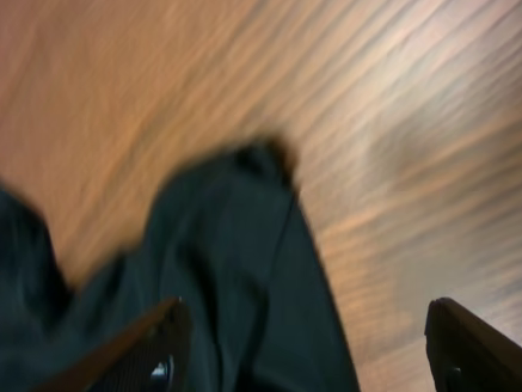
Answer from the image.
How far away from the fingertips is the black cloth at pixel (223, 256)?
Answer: 6.5 inches
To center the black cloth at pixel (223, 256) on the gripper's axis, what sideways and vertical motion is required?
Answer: 2.1 inches left / 3.1 inches down
